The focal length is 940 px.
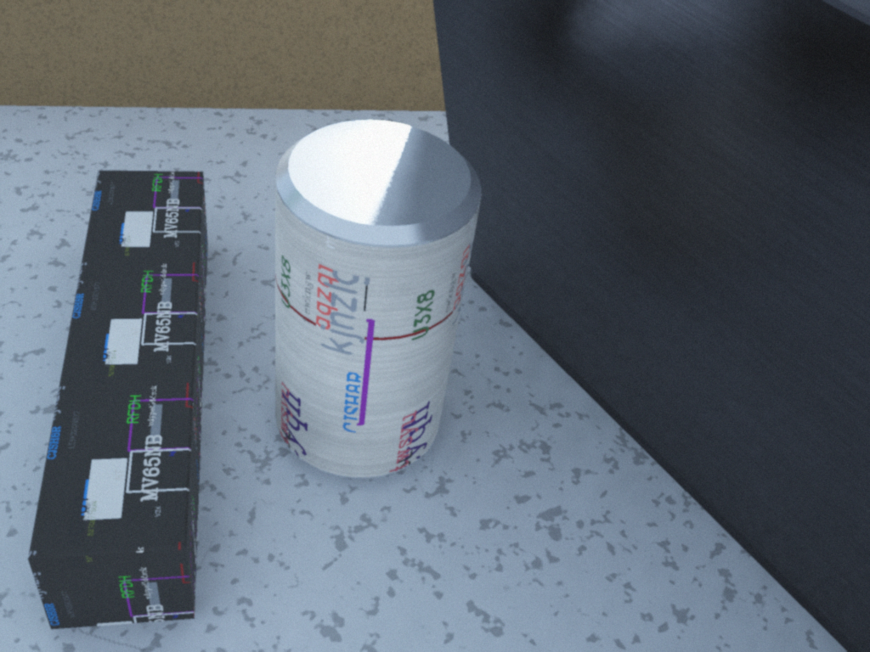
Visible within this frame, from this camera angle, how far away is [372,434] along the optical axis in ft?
1.113

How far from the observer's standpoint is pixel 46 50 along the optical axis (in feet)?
1.630

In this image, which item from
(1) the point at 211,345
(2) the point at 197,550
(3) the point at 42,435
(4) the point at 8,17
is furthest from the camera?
(4) the point at 8,17

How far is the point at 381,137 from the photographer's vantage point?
31.3cm

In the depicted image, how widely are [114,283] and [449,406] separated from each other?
142 millimetres

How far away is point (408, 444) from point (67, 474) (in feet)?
0.392

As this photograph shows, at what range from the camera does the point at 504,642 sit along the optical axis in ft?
1.049

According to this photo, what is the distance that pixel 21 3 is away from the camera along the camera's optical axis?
478mm

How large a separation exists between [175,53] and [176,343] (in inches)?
9.13

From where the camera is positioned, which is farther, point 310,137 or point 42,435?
point 42,435

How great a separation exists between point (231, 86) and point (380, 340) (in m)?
0.280

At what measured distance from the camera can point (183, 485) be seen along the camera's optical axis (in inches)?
11.77

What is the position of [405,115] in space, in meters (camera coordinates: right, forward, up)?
(-0.017, 0.555, 0.124)

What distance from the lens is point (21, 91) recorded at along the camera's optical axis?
510 millimetres

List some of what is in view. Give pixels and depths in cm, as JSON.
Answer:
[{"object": "can", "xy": [368, 292], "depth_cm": 29.1}]

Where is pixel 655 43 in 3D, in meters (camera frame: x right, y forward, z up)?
(0.058, 0.248, 0.074)

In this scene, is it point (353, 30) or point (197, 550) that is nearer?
point (197, 550)

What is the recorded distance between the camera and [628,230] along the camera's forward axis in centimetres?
30.9
